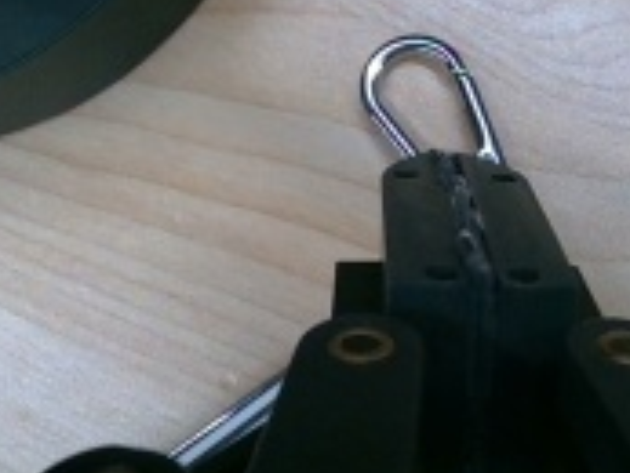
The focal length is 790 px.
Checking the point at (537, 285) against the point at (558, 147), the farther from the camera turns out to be the point at (558, 147).
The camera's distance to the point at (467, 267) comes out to 3 inches.
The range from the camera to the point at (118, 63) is 6 inches.
